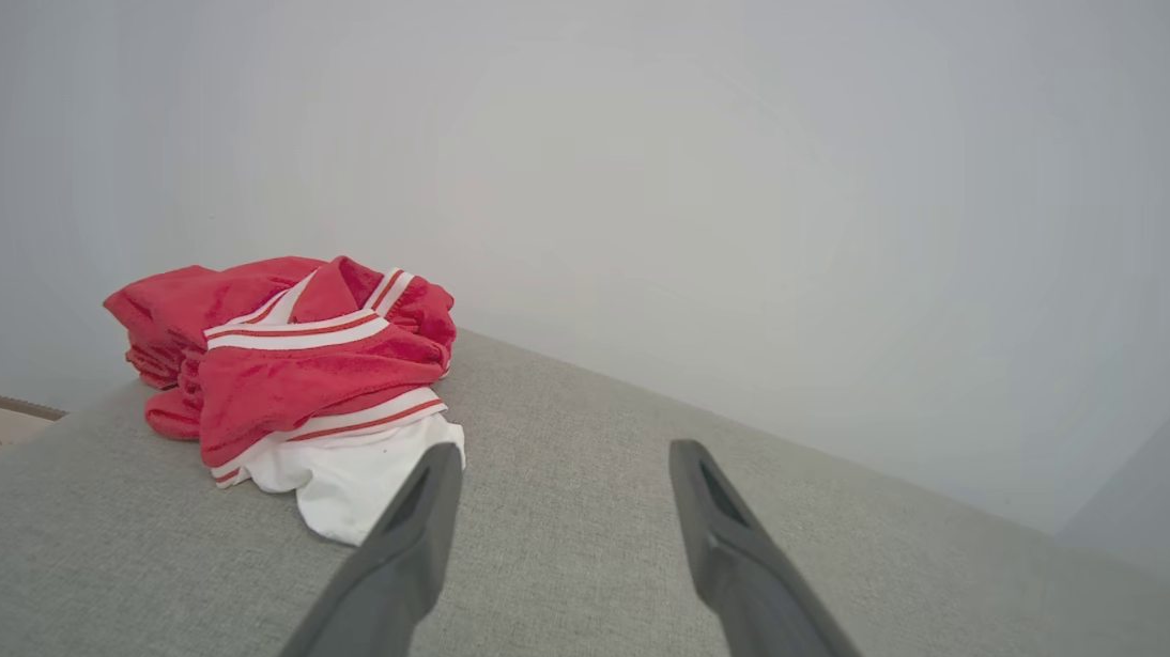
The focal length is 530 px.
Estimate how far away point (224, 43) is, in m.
0.50
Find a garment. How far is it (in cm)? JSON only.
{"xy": [297, 345], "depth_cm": 27.3}
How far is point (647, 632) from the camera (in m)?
0.24
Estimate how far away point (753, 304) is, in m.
0.59
